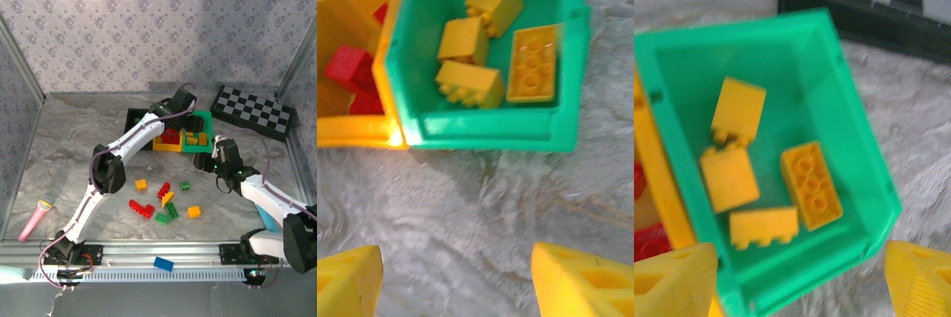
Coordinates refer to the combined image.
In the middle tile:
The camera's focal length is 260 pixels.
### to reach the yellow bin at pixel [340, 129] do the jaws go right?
Nope.

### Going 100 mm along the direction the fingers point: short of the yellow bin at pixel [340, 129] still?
Yep.

